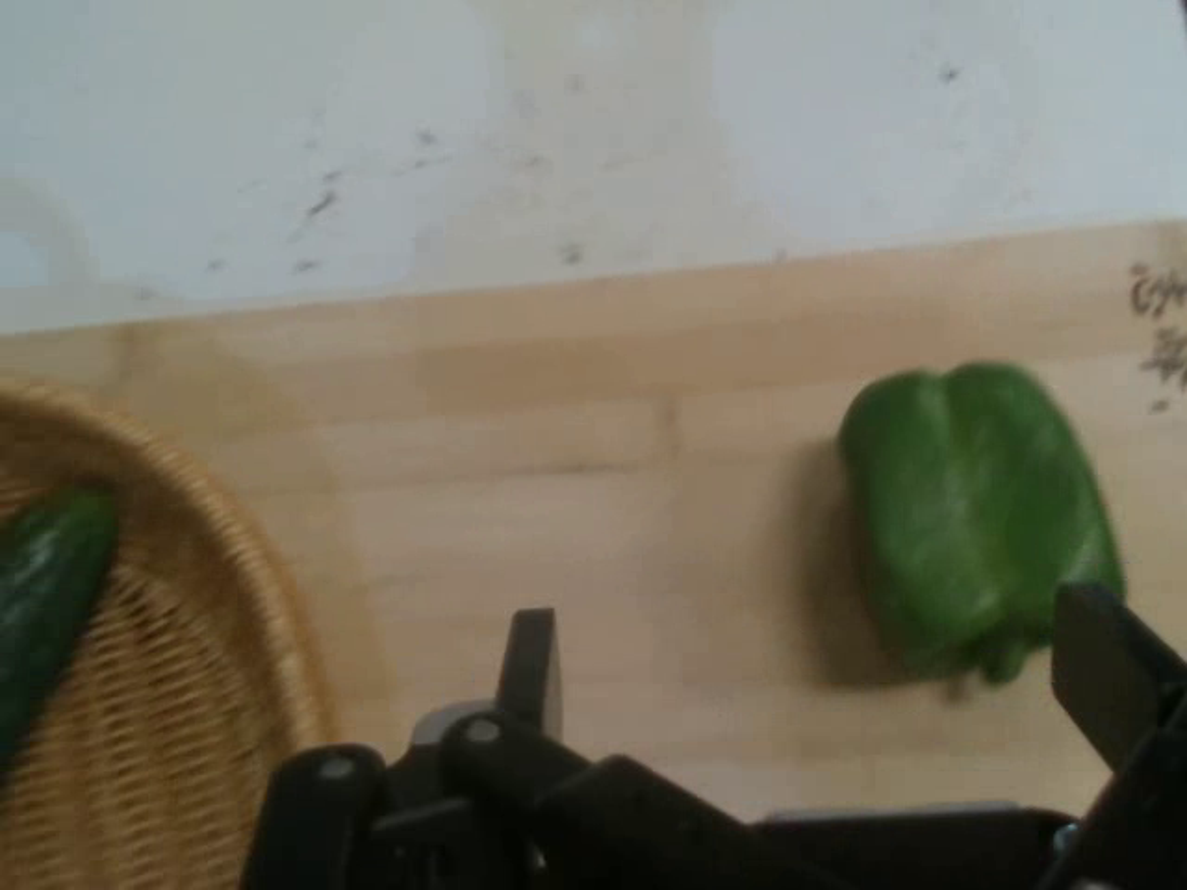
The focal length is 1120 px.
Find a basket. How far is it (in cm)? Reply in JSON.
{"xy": [186, 703], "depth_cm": 36.0}
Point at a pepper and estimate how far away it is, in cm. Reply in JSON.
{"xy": [972, 510], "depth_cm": 29.6}
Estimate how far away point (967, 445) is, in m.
0.304
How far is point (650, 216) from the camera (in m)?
0.395
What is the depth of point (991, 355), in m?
0.365
